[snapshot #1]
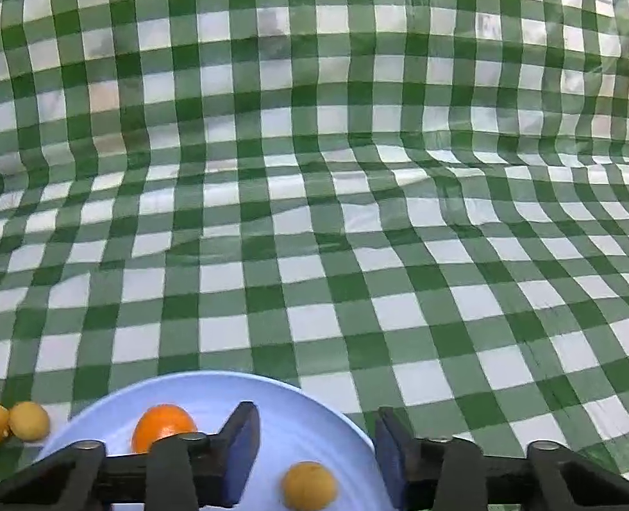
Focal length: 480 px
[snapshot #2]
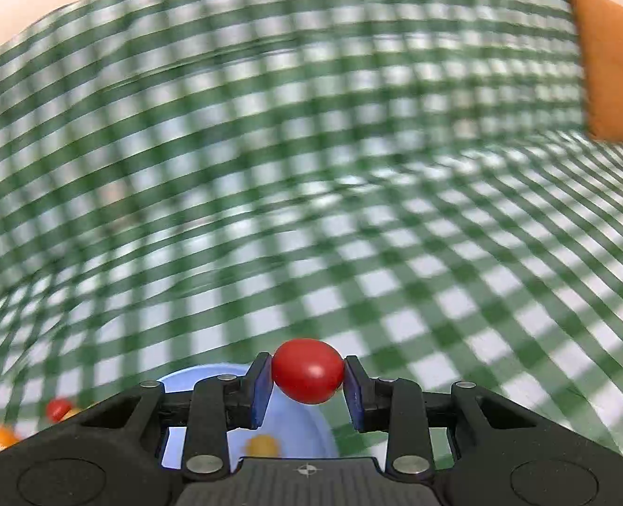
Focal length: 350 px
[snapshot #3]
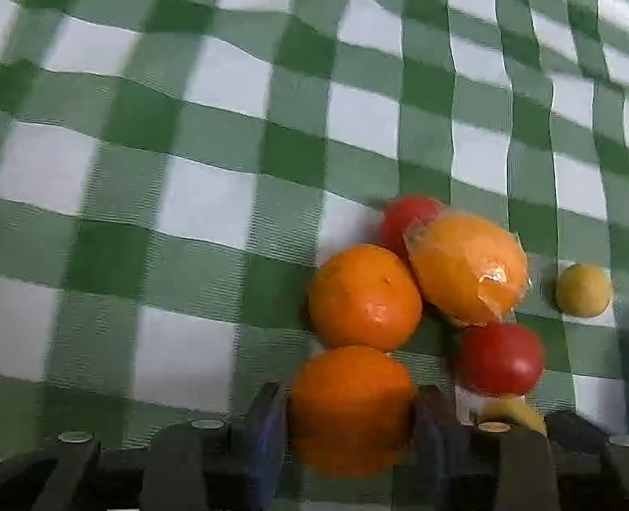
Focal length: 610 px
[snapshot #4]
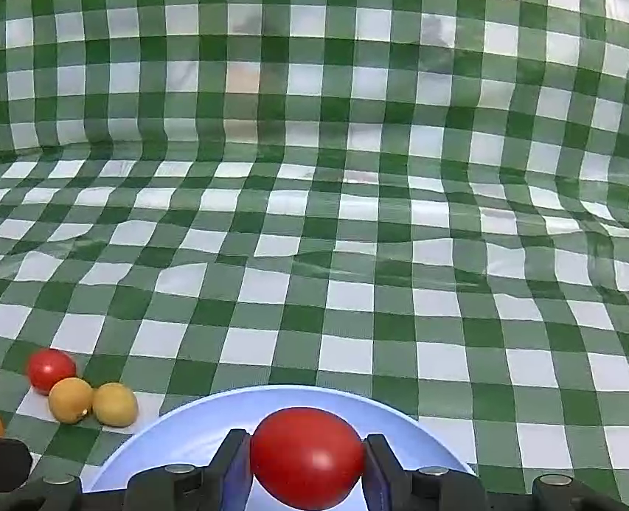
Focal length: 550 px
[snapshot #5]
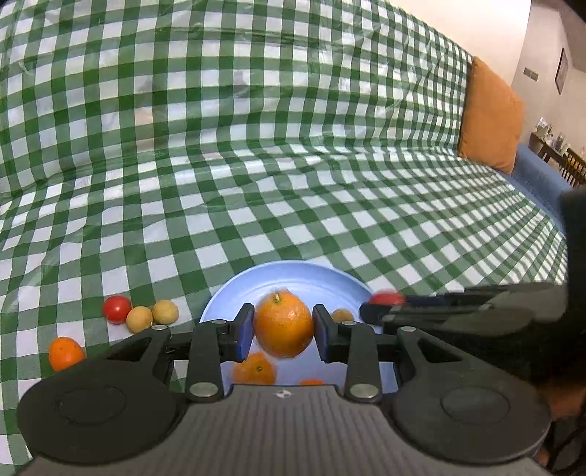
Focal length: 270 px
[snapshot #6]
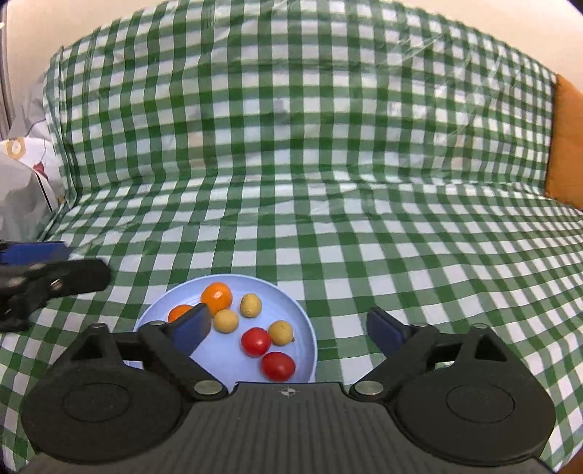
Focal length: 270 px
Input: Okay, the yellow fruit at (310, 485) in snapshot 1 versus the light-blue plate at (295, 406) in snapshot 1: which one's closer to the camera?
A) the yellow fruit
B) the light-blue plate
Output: A
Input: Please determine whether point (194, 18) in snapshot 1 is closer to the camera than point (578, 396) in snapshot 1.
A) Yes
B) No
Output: B
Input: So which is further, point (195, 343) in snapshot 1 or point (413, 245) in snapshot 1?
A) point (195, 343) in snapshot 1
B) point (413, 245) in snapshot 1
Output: B
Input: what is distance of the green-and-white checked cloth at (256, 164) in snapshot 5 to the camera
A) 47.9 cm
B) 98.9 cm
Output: A
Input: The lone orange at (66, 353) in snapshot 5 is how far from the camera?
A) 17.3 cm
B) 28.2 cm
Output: A
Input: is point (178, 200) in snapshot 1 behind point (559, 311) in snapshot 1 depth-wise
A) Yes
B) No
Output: A
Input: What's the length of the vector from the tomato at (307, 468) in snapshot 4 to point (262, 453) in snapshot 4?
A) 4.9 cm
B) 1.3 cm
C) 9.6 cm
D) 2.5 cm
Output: B
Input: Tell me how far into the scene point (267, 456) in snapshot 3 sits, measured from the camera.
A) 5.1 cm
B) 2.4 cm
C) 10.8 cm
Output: C
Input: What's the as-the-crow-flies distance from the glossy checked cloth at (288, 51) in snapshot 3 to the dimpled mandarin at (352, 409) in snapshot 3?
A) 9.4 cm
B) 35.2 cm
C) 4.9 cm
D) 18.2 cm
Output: D
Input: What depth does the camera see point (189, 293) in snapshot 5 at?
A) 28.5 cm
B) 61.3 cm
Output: A
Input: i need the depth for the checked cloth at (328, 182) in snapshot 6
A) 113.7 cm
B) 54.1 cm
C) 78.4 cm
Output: B
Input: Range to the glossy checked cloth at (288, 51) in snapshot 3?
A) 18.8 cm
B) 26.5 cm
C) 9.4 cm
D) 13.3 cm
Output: B
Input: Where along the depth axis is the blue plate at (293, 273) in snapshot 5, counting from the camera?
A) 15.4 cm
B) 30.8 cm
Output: B
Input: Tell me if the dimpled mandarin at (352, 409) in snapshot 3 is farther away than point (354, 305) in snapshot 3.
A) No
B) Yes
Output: A
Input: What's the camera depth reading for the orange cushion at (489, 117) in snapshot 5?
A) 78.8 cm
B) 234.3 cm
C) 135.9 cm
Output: A
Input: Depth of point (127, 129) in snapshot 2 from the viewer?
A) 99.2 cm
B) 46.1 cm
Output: B
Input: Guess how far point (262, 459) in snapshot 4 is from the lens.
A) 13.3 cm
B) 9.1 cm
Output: A
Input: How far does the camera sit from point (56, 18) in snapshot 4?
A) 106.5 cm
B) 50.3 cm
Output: B
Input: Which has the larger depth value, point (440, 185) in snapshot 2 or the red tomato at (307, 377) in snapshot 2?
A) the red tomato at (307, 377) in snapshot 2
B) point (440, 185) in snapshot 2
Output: B
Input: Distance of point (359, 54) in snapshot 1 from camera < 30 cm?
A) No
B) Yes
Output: A
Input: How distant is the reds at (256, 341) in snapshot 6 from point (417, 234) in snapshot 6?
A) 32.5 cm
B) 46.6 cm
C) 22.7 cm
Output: A
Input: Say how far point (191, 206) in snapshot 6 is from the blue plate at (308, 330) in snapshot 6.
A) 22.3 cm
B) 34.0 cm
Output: B
